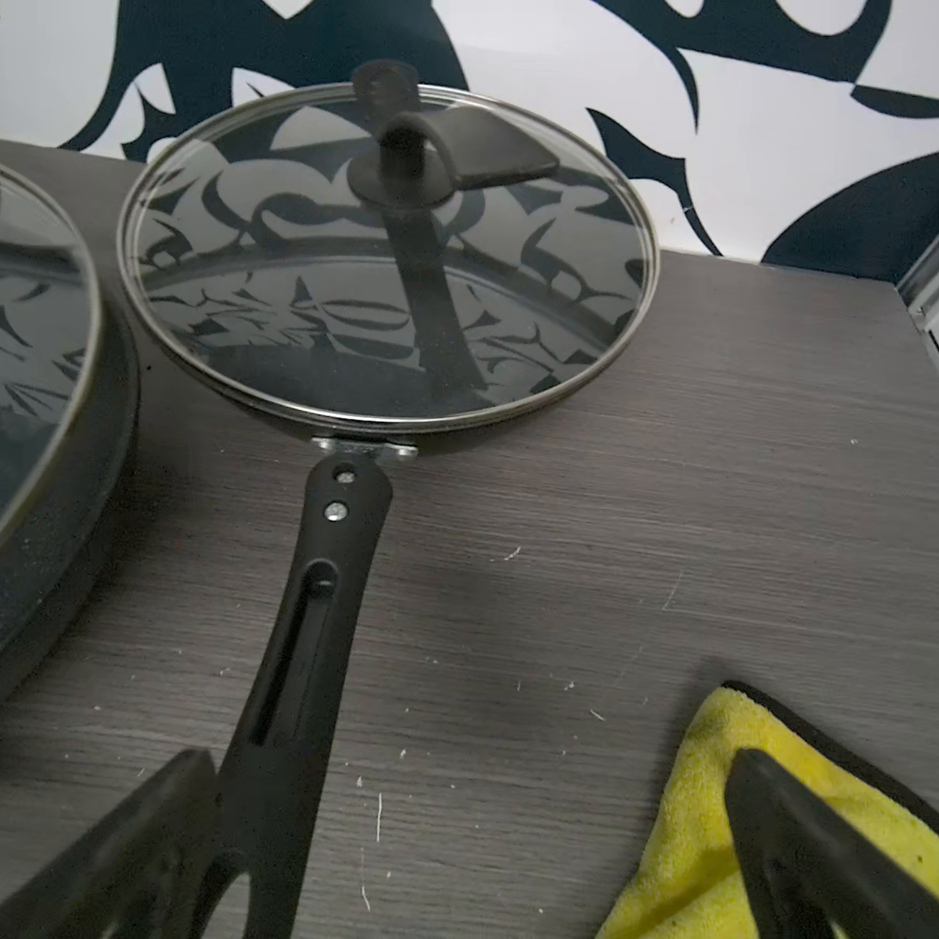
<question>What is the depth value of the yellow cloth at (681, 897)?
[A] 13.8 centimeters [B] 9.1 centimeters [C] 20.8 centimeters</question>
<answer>C</answer>
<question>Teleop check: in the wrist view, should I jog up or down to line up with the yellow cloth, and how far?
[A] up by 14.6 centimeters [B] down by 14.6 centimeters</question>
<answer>B</answer>
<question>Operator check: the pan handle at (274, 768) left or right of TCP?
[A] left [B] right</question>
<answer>A</answer>
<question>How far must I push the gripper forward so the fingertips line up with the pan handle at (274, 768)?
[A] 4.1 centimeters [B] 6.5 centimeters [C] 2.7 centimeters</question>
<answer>C</answer>
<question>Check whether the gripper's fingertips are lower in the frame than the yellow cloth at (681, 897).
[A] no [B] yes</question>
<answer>A</answer>
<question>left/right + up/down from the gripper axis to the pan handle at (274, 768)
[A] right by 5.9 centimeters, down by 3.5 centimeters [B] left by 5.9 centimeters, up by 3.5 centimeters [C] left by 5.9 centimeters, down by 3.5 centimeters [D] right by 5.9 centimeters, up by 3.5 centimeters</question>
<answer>C</answer>
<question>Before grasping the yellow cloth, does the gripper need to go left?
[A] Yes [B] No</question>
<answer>B</answer>
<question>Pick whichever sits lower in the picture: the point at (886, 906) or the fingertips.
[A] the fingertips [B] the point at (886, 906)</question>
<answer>B</answer>
